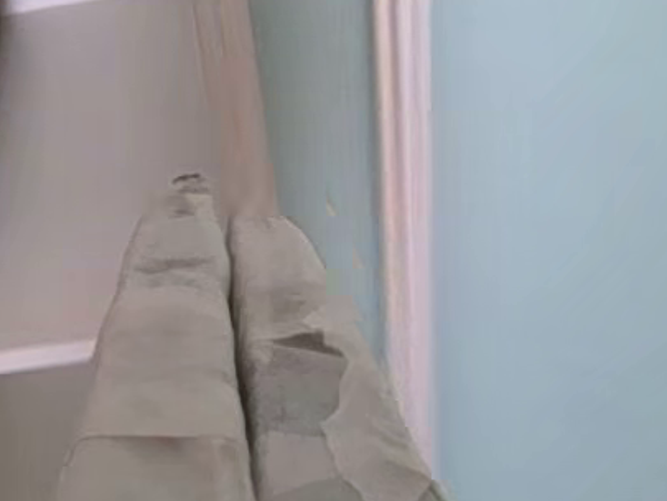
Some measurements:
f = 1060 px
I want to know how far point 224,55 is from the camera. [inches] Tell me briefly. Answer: The distance between the lens and point 224,55 is 17.8 inches.
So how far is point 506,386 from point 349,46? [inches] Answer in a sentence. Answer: The actual distance between point 506,386 and point 349,46 is close to 8.4 inches.
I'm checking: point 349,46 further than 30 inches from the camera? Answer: no
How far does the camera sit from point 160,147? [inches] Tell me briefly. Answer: The picture puts point 160,147 at a depth of 29.9 inches.
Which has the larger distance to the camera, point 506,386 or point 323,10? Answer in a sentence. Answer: Looking at point 506,386 and point 323,10, the one further back is point 506,386.
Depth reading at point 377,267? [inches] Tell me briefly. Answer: From the lens, point 377,267 is about 21.1 inches away.
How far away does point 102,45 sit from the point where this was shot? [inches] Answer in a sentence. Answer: From the viewpoint of this photo, point 102,45 is 34.5 inches away.
